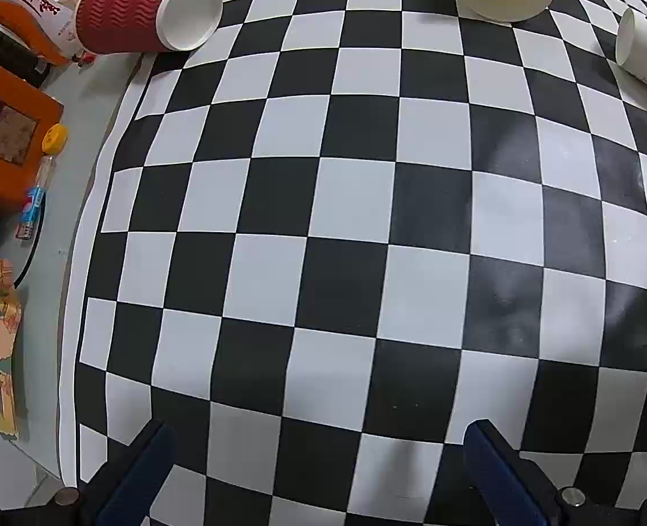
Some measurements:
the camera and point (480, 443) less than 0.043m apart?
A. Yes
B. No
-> B
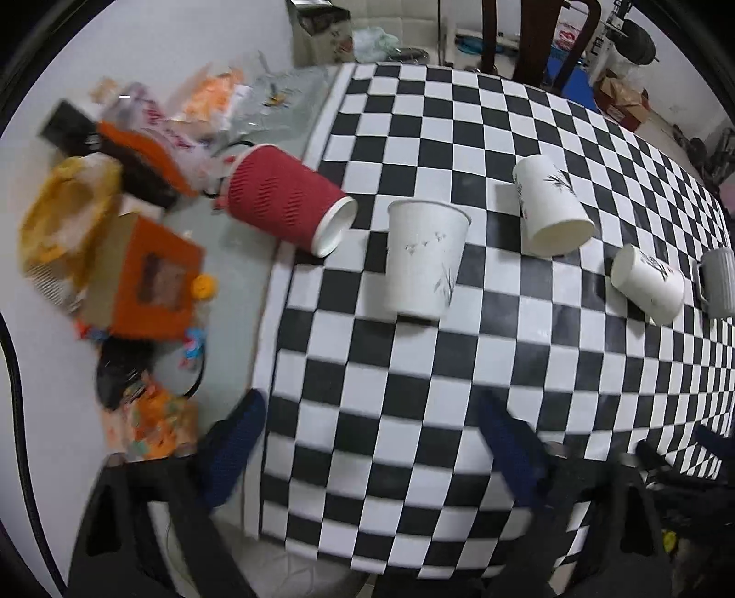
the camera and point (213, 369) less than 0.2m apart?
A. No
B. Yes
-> A
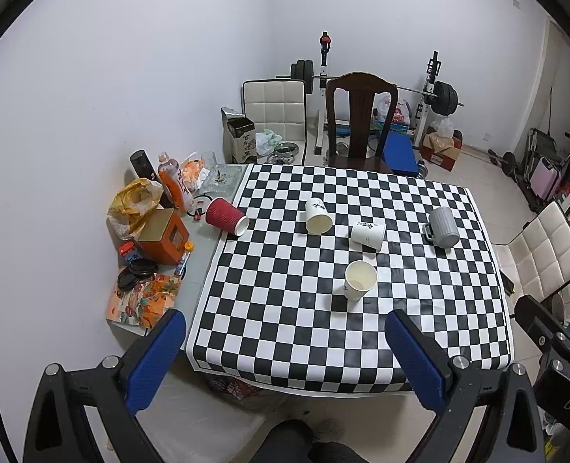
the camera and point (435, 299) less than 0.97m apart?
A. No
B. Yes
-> B
